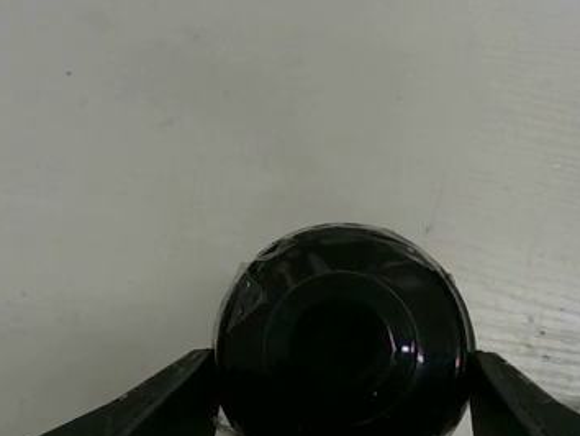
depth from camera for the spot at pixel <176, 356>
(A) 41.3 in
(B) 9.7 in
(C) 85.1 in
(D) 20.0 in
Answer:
(B) 9.7 in
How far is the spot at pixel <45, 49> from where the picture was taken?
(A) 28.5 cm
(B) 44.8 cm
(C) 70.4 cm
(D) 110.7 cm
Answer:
(A) 28.5 cm
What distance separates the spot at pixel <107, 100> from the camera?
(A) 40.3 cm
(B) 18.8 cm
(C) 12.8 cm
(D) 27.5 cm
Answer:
(D) 27.5 cm
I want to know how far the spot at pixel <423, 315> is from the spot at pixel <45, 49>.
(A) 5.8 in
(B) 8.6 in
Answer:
(B) 8.6 in
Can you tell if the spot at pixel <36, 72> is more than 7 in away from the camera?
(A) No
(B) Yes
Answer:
(B) Yes
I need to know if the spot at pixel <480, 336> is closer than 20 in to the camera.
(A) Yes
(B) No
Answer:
(A) Yes
